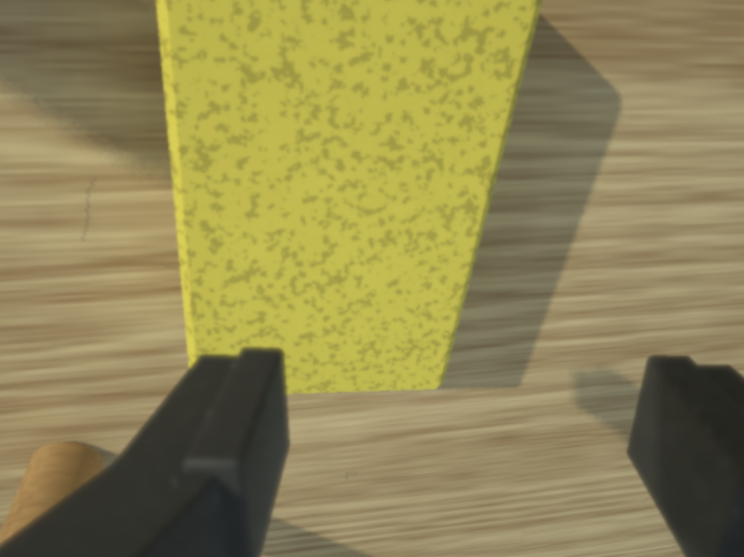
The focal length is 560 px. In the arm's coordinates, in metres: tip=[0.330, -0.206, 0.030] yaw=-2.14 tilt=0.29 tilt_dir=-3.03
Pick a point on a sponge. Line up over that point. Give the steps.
Sponge: pixel (336, 150)
Going straight down, the gripper lands at: (391, 211)
Gap right in the image ~ -0.011 m
Gap up in the image ~ 0.014 m
Image right, in the arm's axes = (cos(yaw), sin(yaw)) = (cos(-2.14), sin(-2.14)) = (-0.539, -0.842)
Image up, in the arm's axes = (-sin(yaw), cos(yaw)) = (0.842, -0.539)
Move = gap right * image right + gap up * image up = -0.011 * (-0.539, -0.842) + 0.014 * (0.842, -0.539) = (0.018, 0.002) m
Target = tip + move = (0.330, -0.206) + (0.018, 0.002) = (0.348, -0.204) m
Distance to move = sqrt(0.018**2 + 0.002**2) = 0.018 m
Lined up before the move (within 0.02 m)? 0.018 < 0.02, so yes
